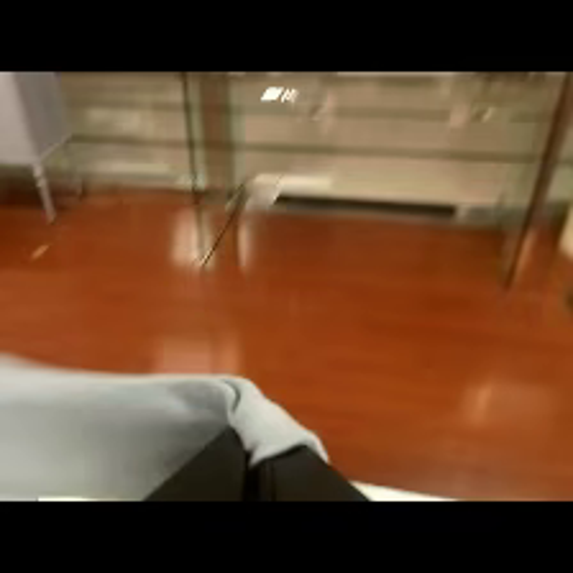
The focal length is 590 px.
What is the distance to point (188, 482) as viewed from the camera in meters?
0.143

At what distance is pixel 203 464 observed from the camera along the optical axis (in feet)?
0.512

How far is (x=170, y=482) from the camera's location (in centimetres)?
13.9
